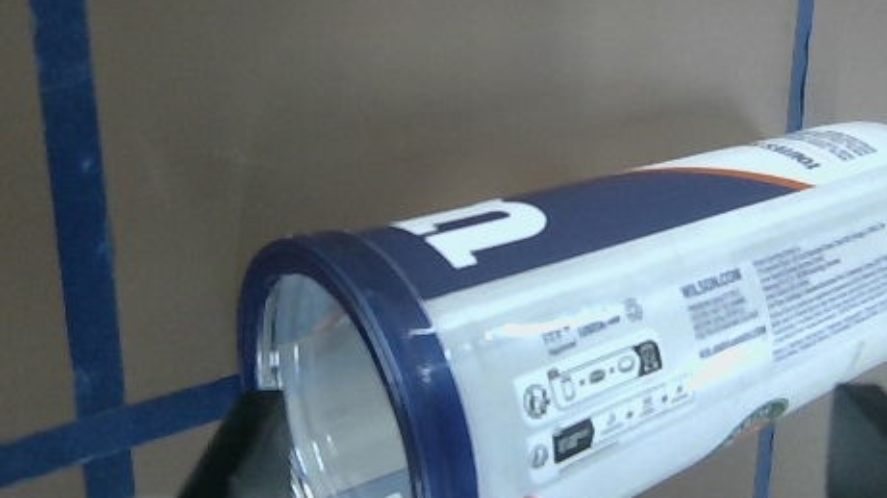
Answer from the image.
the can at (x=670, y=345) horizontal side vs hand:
Right
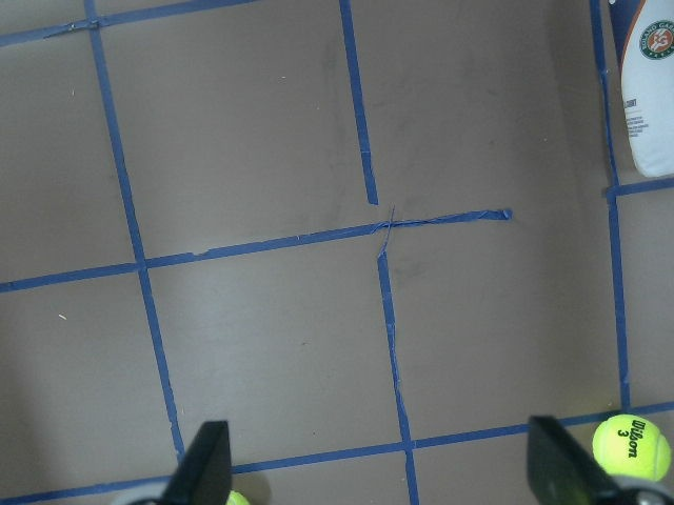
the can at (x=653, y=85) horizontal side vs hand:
Right
